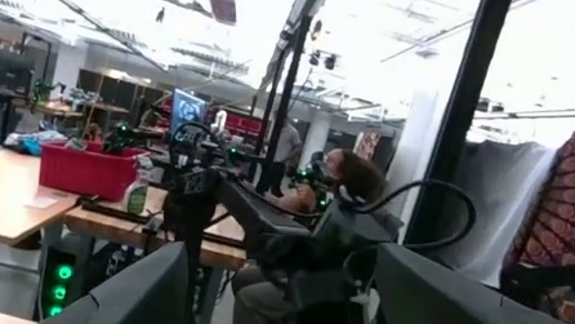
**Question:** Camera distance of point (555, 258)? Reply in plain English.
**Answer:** Depth: 8.7 feet.

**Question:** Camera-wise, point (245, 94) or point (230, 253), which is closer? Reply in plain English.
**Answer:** Point (230, 253) sits closer.

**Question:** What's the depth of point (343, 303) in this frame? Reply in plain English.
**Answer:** Roughly 1.4 feet from the viewpoint.

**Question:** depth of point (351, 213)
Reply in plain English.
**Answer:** Its depth is about 1.6 feet.

